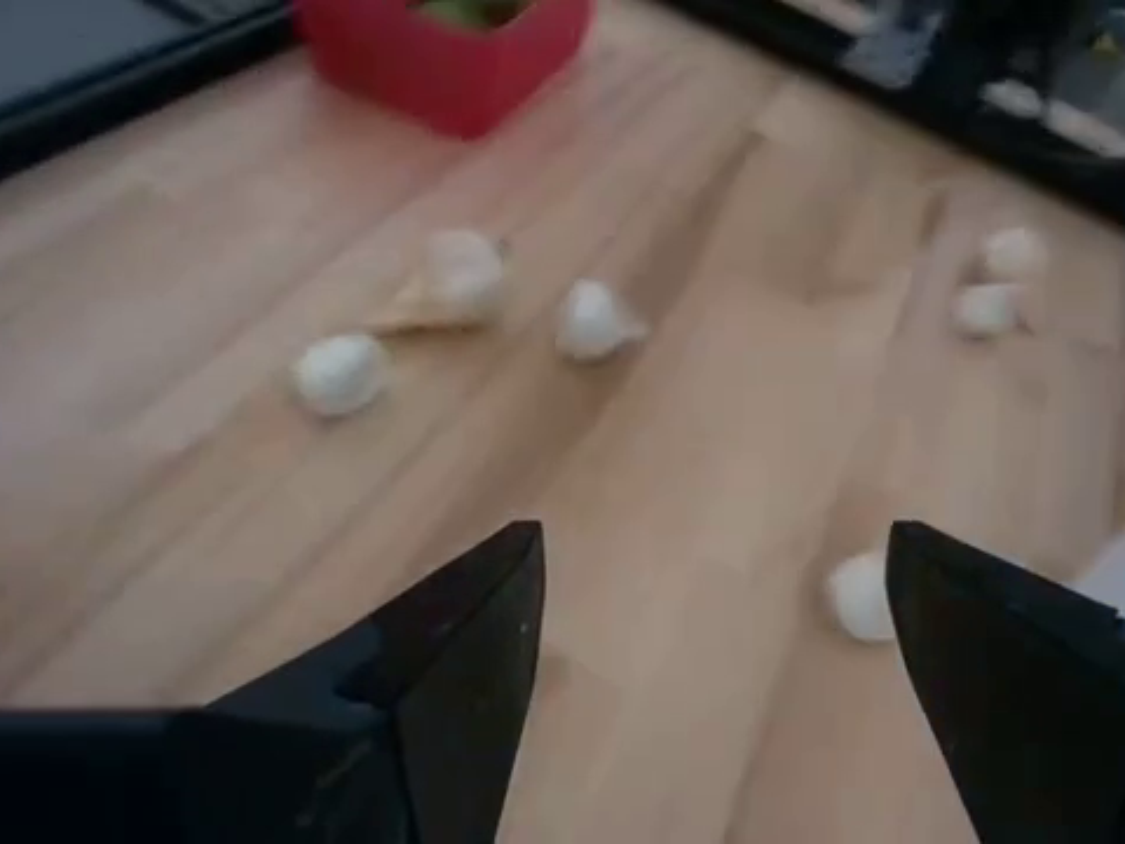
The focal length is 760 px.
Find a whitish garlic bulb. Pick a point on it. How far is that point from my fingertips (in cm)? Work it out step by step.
Where the fingertips would meet: pixel (724, 562), depth: about 11.0 cm
Whitish garlic bulb: pixel (338, 373), depth: about 28.5 cm
Forward = object depth - fingertip depth = 28.5 - 11.0 = 17.5 cm
Right of the fingertips: about -12.9 cm
Down from the fingertips: about -4.0 cm
Total distance = sqrt(forward^2 + right^2 + down^2) = sqrt(17.5^2 + (-12.9)^2 + (-4.0)^2) = 22.1 cm
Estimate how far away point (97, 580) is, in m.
0.24
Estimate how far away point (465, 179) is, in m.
0.41
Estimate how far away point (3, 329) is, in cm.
28.3
